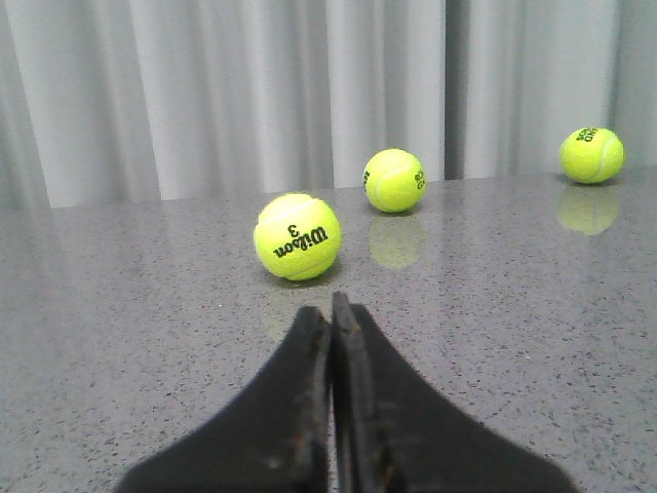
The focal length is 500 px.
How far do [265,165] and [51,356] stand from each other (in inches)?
15.49

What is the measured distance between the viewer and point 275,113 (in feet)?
2.108

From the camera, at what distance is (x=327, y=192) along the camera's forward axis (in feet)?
2.149

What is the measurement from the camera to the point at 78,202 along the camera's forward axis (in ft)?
2.199

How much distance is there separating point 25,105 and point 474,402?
24.87 inches

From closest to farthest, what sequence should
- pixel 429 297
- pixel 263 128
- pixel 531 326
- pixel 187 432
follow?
pixel 187 432 → pixel 531 326 → pixel 429 297 → pixel 263 128

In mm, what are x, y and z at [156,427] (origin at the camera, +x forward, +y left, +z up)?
(249, 85, -100)

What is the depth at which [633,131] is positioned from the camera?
2.249 ft

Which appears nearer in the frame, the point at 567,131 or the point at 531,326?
the point at 531,326

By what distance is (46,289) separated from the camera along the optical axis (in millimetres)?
419

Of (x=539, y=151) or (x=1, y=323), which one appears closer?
(x=1, y=323)

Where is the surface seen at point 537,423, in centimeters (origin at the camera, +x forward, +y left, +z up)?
(23.5, -9.6, -9.2)

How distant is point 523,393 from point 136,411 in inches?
7.79

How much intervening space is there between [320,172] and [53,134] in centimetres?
34.0

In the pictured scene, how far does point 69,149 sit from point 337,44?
1.197 ft

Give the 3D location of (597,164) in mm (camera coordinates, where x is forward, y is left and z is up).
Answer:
(574, -304, 67)

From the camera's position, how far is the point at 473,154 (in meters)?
0.672

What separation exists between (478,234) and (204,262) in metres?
0.253

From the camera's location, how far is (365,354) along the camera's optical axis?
91 millimetres

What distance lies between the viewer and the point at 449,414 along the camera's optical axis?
0.240ft

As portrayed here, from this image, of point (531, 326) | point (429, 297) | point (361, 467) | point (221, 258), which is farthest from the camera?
point (221, 258)

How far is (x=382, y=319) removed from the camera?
1.091 feet

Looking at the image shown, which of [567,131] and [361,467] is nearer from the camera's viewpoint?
[361,467]
